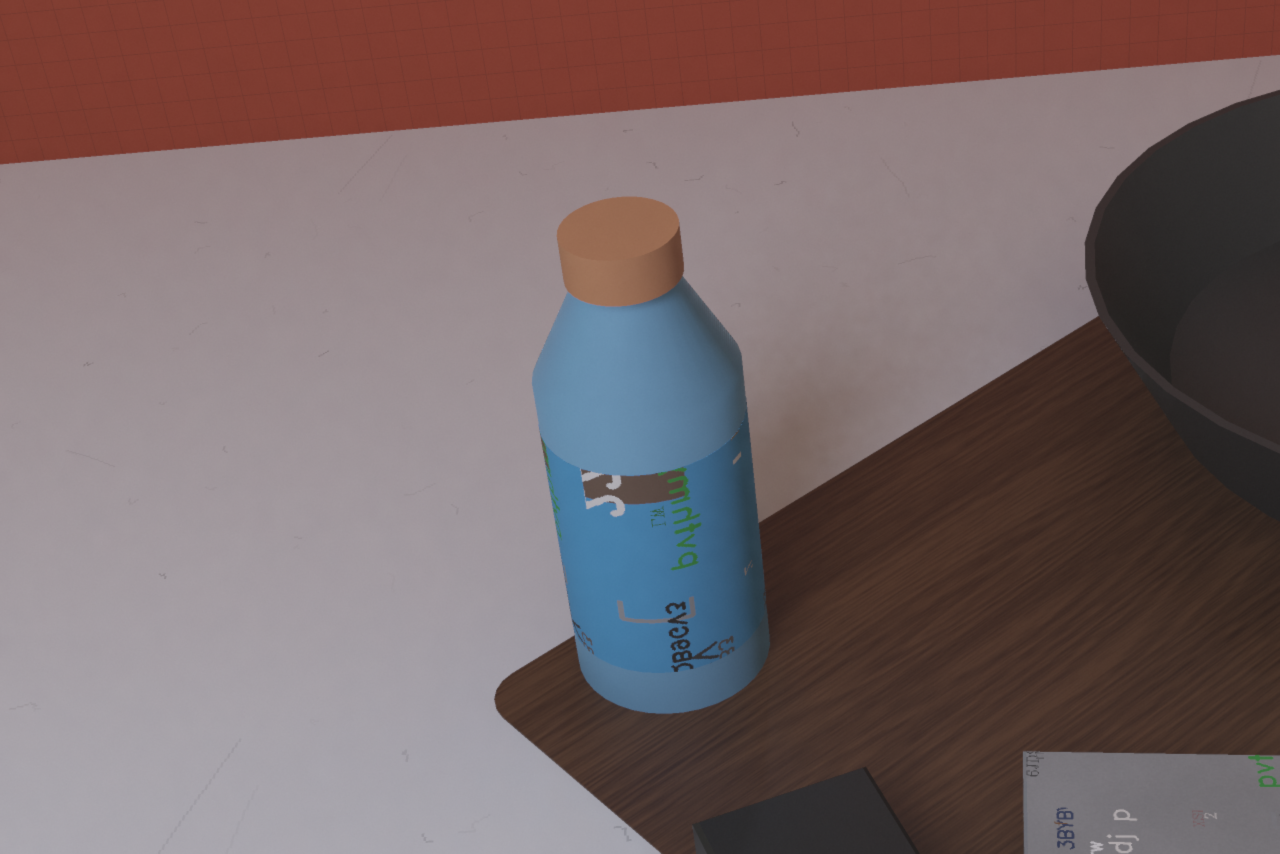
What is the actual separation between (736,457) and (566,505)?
0.149ft

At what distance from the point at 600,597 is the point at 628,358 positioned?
0.07m

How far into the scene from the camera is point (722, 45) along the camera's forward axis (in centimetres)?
105.7

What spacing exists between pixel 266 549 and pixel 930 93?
1.126ft

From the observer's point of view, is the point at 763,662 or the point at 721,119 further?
the point at 721,119

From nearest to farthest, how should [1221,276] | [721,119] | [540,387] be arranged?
[540,387] → [1221,276] → [721,119]

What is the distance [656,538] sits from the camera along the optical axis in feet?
1.78

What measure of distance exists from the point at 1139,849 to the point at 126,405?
393 millimetres

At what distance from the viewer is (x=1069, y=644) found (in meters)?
0.58

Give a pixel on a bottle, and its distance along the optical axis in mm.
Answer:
(650,468), 529 mm

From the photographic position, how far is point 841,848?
50.1 cm

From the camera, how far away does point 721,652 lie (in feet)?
1.87

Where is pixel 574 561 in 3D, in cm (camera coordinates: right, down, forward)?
(-1.7, 3.5, 56.1)

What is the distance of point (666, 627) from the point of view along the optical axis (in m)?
0.56

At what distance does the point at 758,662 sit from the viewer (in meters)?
0.58

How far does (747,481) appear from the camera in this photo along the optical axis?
55.4 centimetres

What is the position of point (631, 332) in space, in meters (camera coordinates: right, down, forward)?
(-0.002, -0.023, 0.519)

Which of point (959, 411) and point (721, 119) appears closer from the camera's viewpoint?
point (959, 411)
